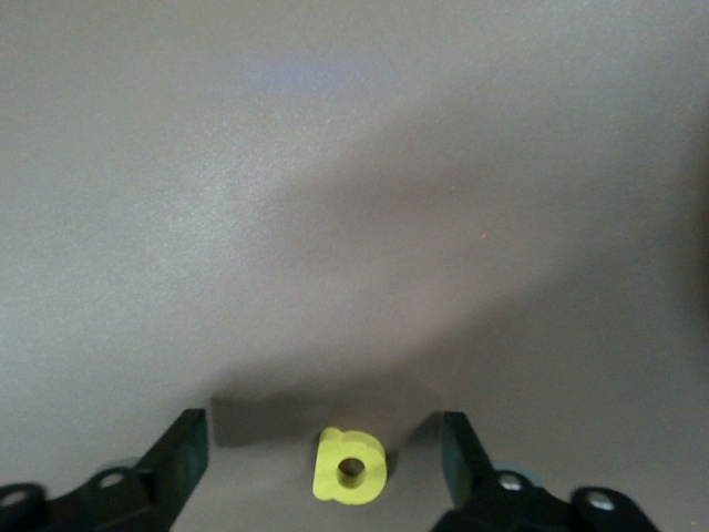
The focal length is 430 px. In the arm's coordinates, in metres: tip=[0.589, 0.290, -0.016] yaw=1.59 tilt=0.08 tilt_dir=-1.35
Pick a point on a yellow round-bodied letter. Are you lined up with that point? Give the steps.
Yellow round-bodied letter: at (350, 467)
Going straight down, the gripper lands at: (329, 423)
Error right in the picture ≈ 0.010 m
Error up in the picture ≈ -0.012 m
Picture right, in the arm's axes = (cos(yaw), sin(yaw)) = (cos(1.59), sin(1.59)) = (-0.019, 1.000)
Picture up, in the arm's axes = (-sin(yaw), cos(yaw)) = (-1.000, -0.019)
Move = error right * picture right + error up * picture up = 0.010 * (-0.019, 1.000) + (-0.012) * (-1.000, -0.019) = (0.012, 0.010) m
Target = tip + move = (0.589, 0.290) + (0.012, 0.010) = (0.601, 0.300) m
Distance to move = sqrt(0.012^2 + 0.010^2) = 0.016 m
Lined up (within 0.02 m)? 0.016 < 0.02, so yes
